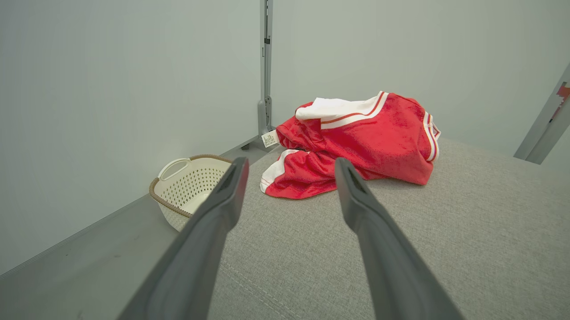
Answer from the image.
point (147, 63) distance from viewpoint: 55 cm.
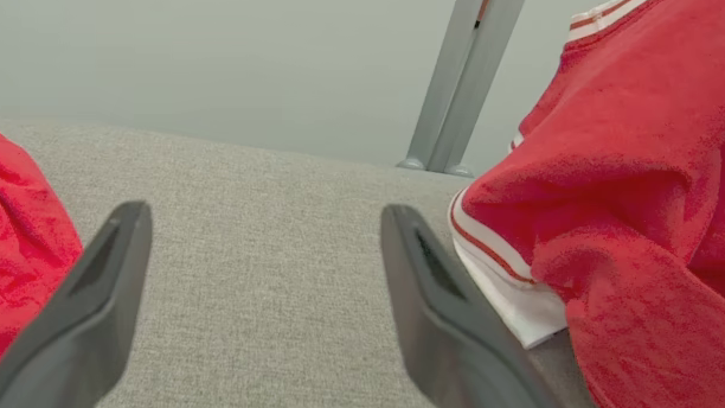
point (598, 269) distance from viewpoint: 26 cm.
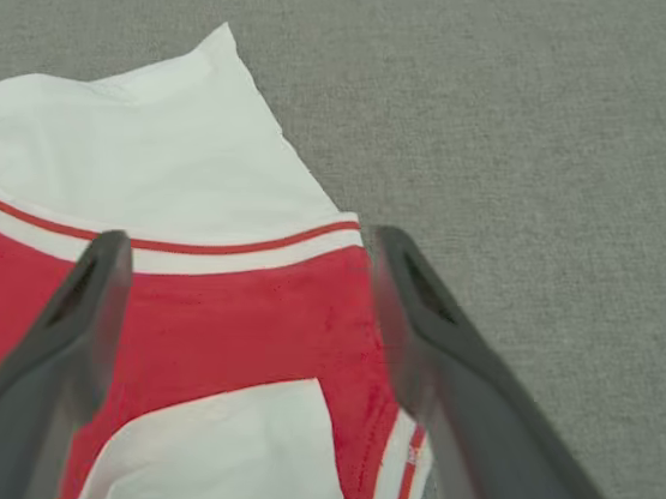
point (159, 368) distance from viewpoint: 21 cm.
